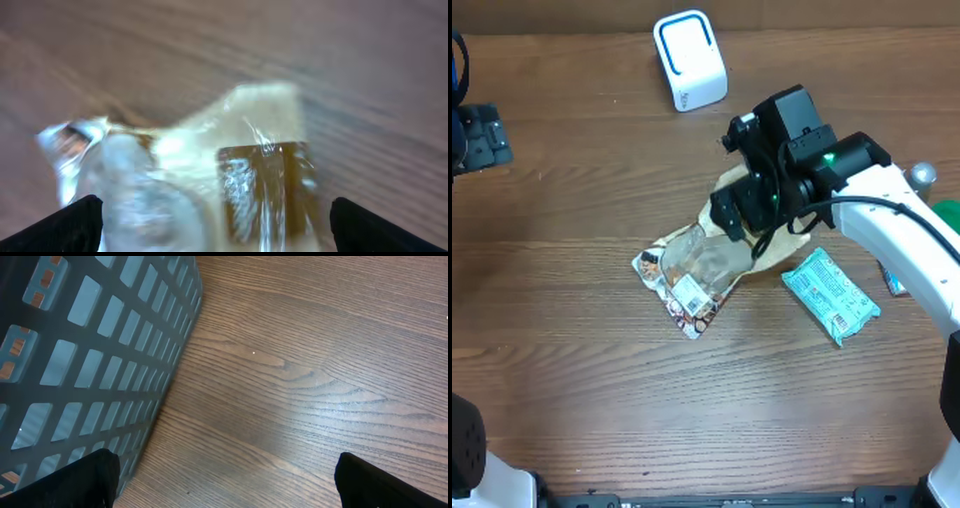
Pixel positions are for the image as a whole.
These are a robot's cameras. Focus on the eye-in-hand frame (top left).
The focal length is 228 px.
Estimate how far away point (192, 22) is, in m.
0.218
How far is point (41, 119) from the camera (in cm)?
23.9
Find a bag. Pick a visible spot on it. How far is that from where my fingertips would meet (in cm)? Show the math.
Where the fingertips would meet: pixel (221, 208), depth ≈ 9.5 cm
Bag: pixel (211, 176), depth ≈ 20.9 cm
Forward = object depth - fingertip depth = 20.9 - 9.5 = 11.4 cm
Right of the fingertips ≈ -1.0 cm
Down from the fingertips ≈ 1.2 cm
Total distance = √(forward² + right² + down²) = √(11.4² + (-1.0)² + 1.2²) = 11.5 cm
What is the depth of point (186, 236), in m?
0.210
